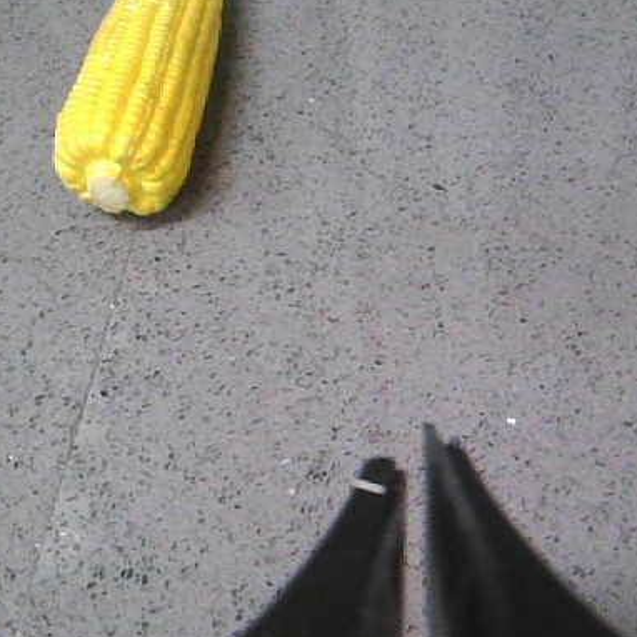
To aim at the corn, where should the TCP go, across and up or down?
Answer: 10.6 centimeters to the left / 2.2 centimeters up
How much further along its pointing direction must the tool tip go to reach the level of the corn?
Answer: 21.0 centimeters
